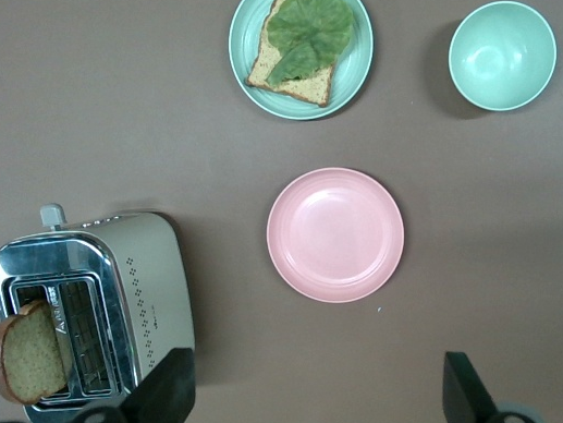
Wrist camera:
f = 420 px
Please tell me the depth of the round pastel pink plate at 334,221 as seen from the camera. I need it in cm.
Its depth is about 62.8 centimeters.

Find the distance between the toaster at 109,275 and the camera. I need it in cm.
The toaster at 109,275 sits about 47.6 centimeters away.

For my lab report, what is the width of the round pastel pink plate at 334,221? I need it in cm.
Somewhere near 20.0 centimeters.

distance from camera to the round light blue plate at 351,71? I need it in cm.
58.9 centimeters from the camera.

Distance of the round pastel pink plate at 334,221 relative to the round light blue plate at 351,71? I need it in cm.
Looks like 21.6 centimeters.

